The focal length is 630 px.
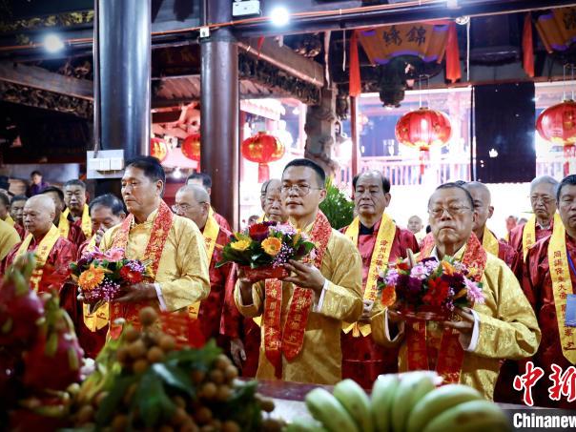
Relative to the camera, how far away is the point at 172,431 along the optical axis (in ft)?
3.74

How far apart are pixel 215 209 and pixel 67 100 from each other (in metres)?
5.48

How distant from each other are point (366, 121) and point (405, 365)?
1371 cm

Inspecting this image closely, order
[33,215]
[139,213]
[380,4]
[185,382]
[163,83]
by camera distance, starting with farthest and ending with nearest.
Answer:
[163,83] → [380,4] → [33,215] → [139,213] → [185,382]

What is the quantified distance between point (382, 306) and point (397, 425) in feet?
5.39

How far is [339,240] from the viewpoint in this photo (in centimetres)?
325

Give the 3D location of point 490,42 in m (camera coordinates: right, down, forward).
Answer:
(2.91, -2.50, 9.06)

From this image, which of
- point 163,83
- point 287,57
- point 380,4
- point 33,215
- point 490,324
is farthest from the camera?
point 163,83

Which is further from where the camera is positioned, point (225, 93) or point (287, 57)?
point (287, 57)

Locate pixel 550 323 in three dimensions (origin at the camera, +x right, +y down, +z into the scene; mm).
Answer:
(1626, 667, 3890)

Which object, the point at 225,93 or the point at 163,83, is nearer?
the point at 225,93

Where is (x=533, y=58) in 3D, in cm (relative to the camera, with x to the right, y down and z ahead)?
(330, -212, 846)

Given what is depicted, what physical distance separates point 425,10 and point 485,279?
3718 millimetres

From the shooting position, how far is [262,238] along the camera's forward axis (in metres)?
2.83

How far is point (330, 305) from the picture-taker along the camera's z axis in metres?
2.95

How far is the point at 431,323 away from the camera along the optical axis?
9.31ft

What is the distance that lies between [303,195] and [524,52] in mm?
5952

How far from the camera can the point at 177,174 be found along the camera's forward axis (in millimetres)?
14462

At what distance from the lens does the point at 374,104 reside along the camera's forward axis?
54.0 ft

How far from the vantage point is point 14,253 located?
5346mm

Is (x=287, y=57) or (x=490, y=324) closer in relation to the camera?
(x=490, y=324)

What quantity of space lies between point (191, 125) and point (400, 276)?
1054 cm

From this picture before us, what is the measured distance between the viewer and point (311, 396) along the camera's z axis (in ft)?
4.36
